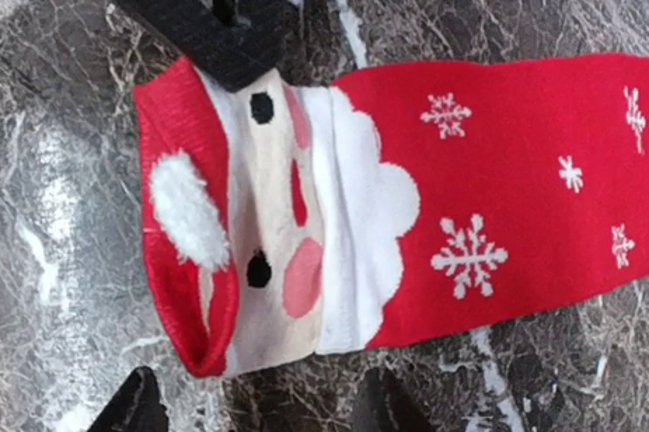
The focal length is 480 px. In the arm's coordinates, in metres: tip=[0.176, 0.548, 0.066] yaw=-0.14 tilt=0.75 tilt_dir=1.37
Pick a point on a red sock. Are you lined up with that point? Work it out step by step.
Red sock: pixel (400, 205)
Spot straight below the gripper: (253, 366)
Offset right in the image ≈ 0.041 m
Offset up in the image ≈ 0.043 m
Image right, in the arm's axes = (cos(yaw), sin(yaw)) = (cos(-0.14), sin(-0.14)) = (0.990, -0.140)
Image up, in the arm's axes = (-sin(yaw), cos(yaw)) = (0.140, 0.990)
Move = offset right × image right + offset up × image up = 0.041 × (0.990, -0.140) + 0.043 × (0.140, 0.990) = (0.047, 0.037) m
Goal = tip + move = (0.176, 0.548) + (0.047, 0.037) = (0.223, 0.585) m
Length of the move = √(0.047² + 0.037²) = 0.060 m
Lined up (within 0.02 m)? 0.060 ≥ 0.02, so no
